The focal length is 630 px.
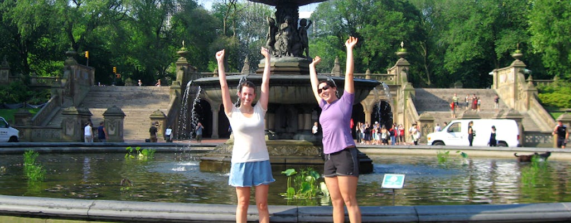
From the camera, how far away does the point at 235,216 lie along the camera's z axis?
5.61 m

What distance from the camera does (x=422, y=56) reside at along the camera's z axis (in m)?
68.5

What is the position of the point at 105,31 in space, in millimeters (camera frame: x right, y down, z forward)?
(-16111, -7147, 55906)

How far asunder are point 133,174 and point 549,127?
32292 millimetres

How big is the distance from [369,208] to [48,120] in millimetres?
34963

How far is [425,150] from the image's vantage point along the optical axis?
67.2 ft

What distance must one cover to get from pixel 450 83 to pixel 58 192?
61.8m

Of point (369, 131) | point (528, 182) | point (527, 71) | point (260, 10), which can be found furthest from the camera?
point (260, 10)

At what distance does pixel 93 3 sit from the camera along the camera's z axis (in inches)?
2170

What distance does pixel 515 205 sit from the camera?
592 cm

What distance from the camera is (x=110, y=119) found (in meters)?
29.3

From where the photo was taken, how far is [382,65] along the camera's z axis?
213 ft

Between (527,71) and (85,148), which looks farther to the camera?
(527,71)

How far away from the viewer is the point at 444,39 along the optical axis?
62719 millimetres

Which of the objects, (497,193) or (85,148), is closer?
(497,193)

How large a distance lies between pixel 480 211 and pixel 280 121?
25.2 ft

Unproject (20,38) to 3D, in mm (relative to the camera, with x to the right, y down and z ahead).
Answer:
(-23684, -6514, 56031)

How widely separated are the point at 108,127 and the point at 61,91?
1326cm

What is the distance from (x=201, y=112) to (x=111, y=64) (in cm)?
1733

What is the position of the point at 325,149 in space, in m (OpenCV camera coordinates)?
(0.37, 0.35, 5.77)

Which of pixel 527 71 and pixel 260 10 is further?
pixel 260 10

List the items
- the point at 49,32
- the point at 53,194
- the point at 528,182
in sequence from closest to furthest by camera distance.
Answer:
the point at 53,194
the point at 528,182
the point at 49,32

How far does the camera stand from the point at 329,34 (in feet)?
222
